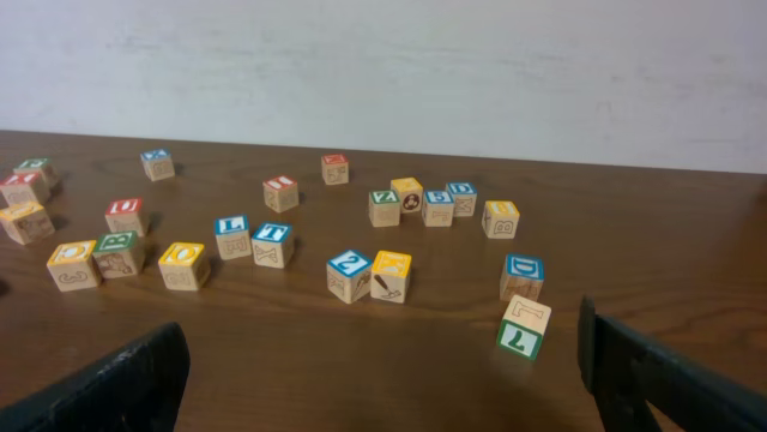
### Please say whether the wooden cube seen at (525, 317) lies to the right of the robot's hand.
yes

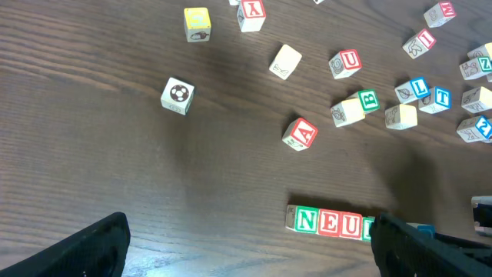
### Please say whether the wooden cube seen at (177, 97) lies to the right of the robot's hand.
no

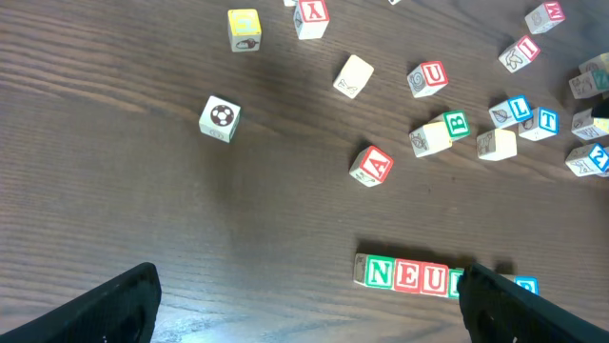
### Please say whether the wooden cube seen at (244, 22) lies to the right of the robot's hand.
no

